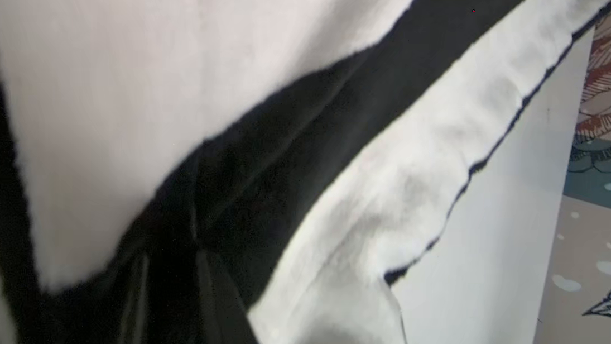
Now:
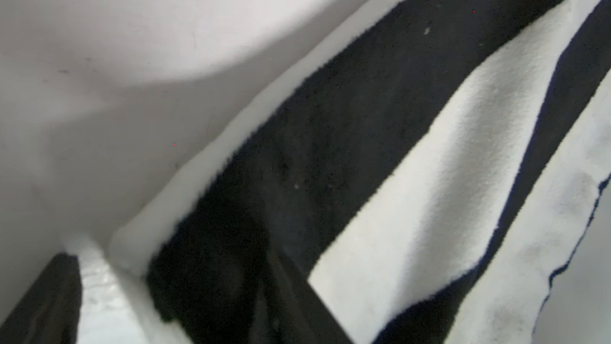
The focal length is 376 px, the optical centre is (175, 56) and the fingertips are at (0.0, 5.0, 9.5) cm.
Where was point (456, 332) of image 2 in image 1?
[360, 168]
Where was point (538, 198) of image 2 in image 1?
[462, 76]
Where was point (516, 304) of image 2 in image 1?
[432, 178]
